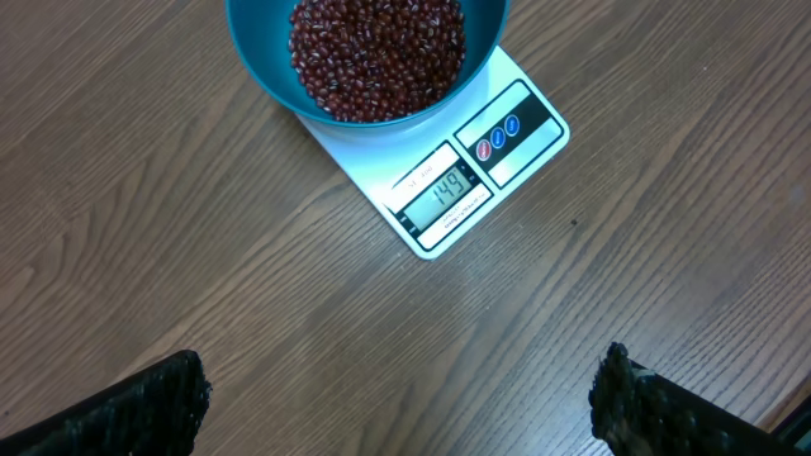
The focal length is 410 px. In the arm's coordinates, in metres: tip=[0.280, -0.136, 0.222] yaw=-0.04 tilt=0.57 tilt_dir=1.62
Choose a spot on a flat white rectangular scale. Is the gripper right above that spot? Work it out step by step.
Flat white rectangular scale: pixel (469, 165)
Going straight down, the gripper lands at: (420, 303)
Gap right in the image ≈ 0.036 m
Gap up in the image ≈ 0.106 m
Image right, in the arm's axes = (cos(yaw), sin(yaw)) = (cos(-0.04), sin(-0.04)) = (0.999, -0.040)
Image up, in the arm's axes = (-sin(yaw), cos(yaw)) = (0.040, 0.999)
Move = gap right * image right + gap up * image up = 0.036 * (0.999, -0.040) + 0.106 * (0.040, 0.999) = (0.040, 0.104) m
New position = tip + move = (0.280, -0.136) + (0.040, 0.104) = (0.320, -0.032) m
Distance to move = sqrt(0.040^2 + 0.104^2) = 0.111 m
Lined up (within 0.02 m)? 0.111 >= 0.02, so no
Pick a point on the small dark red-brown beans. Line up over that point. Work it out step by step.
Small dark red-brown beans: pixel (378, 57)
Going straight down, the gripper lands at: (420, 303)
Gap right in the image ≈ -0.030 m
Gap up in the image ≈ 0.172 m
Image right, in the arm's axes = (cos(yaw), sin(yaw)) = (cos(-0.04), sin(-0.04)) = (0.999, -0.040)
Image up, in the arm's axes = (-sin(yaw), cos(yaw)) = (0.040, 0.999)
Move = gap right * image right + gap up * image up = -0.030 * (0.999, -0.040) + 0.172 * (0.040, 0.999) = (-0.023, 0.173) m
New position = tip + move = (0.280, -0.136) + (-0.023, 0.173) = (0.257, 0.037) m
Distance to move = sqrt((-0.023)^2 + 0.173^2) = 0.175 m
Lined up already (within 0.02 m)? 0.175 >= 0.02, so no
